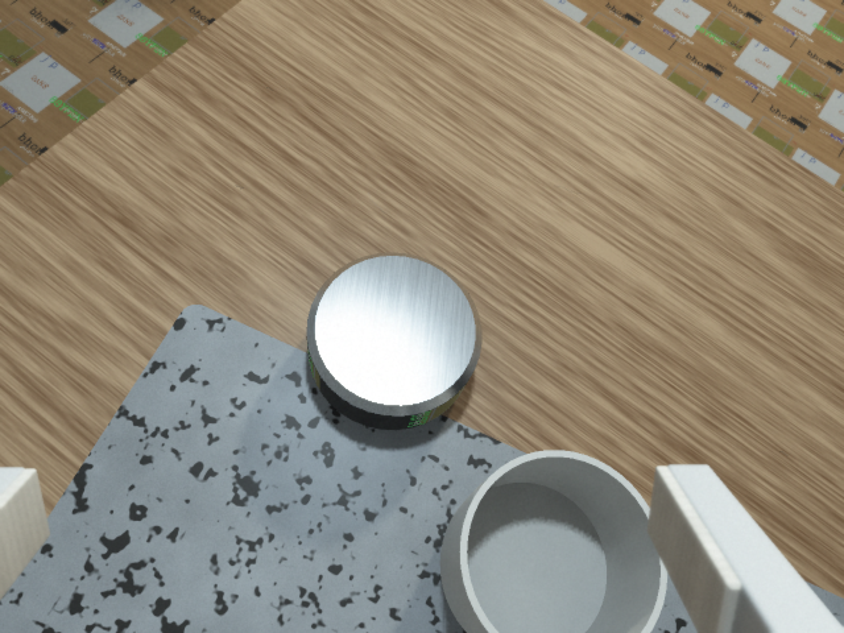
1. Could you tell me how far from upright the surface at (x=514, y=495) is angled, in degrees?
90°
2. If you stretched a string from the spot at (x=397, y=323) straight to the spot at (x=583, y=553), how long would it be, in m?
0.141 m
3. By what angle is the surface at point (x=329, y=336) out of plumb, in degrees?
90°
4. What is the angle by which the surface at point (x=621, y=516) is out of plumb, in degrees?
1°
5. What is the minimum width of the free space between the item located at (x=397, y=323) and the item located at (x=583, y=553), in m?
0.040 m
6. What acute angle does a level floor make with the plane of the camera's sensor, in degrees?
24°
